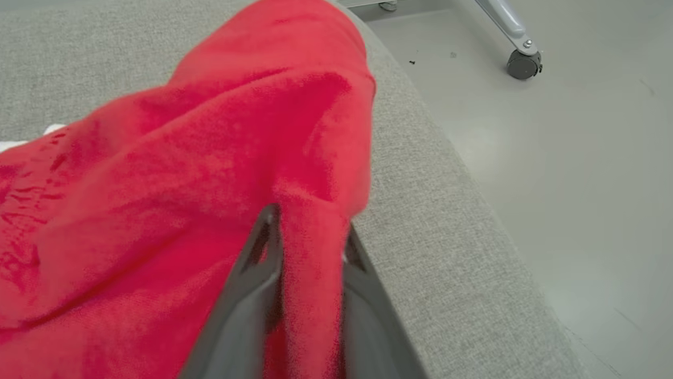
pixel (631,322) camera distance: 23.8 inches
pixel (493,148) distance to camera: 28.2 inches
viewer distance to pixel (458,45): 33.2 inches
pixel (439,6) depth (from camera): 34.9 inches
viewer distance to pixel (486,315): 7.4 inches
